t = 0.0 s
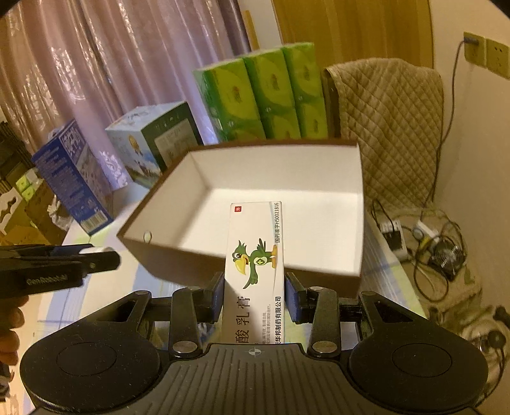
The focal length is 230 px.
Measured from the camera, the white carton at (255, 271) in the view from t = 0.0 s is 12.6 centimeters away.
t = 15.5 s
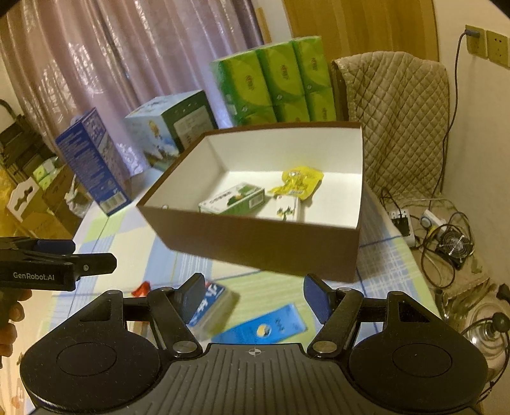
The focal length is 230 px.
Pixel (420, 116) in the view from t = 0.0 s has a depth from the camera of 54.1 centimeters.
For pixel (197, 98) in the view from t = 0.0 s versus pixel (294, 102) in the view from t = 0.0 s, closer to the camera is pixel (294, 102) in the view from t = 0.0 s.
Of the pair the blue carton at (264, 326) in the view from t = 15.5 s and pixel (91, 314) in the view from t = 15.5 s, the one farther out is the blue carton at (264, 326) in the view from t = 15.5 s.
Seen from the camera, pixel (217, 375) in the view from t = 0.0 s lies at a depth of 4.7 centimeters.
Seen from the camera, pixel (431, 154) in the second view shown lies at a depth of 62.5 centimeters.
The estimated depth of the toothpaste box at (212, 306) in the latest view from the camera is 29.6 centimeters.
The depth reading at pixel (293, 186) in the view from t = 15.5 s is 43.8 centimeters.
